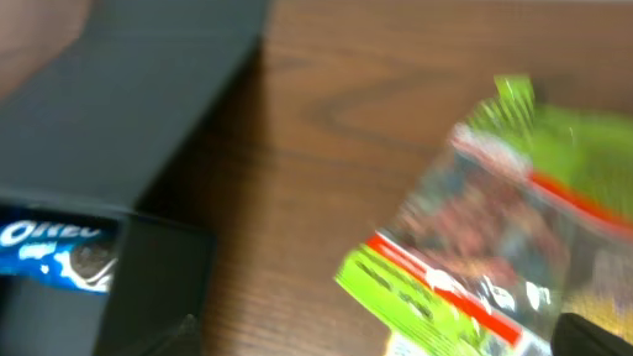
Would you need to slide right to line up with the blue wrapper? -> No.
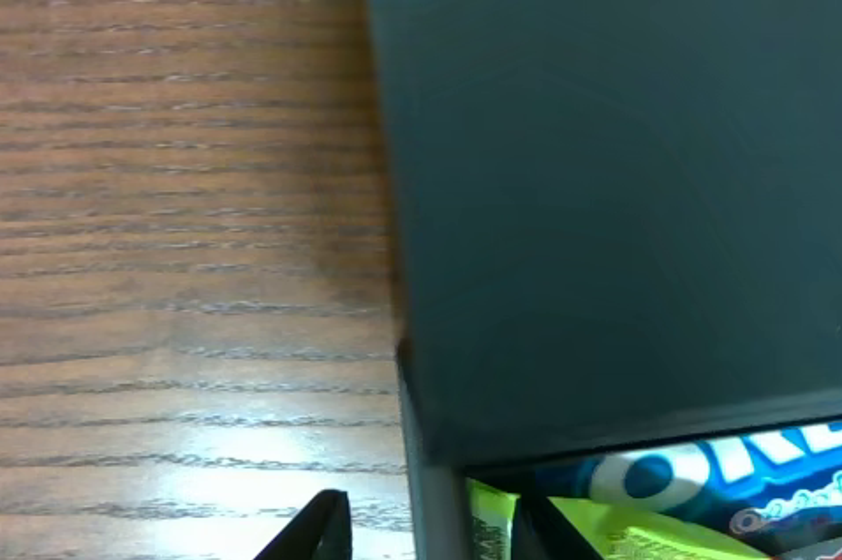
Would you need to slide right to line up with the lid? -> Yes.
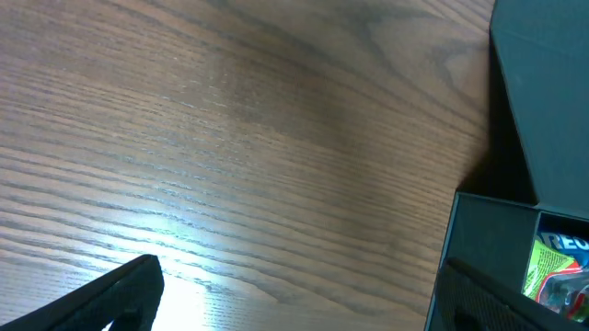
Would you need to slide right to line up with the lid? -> Yes.
